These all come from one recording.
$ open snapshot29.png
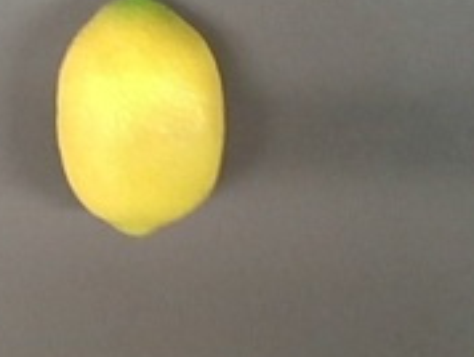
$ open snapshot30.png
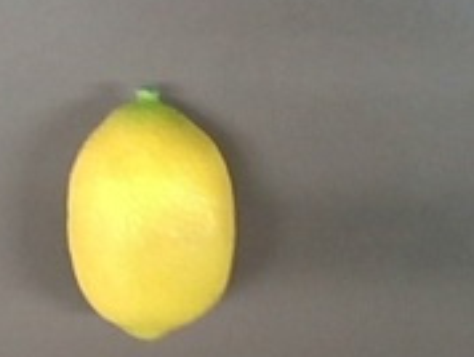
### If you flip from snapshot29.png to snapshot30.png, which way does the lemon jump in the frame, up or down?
down

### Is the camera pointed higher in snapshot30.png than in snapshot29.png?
yes

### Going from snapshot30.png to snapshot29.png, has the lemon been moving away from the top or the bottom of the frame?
the bottom

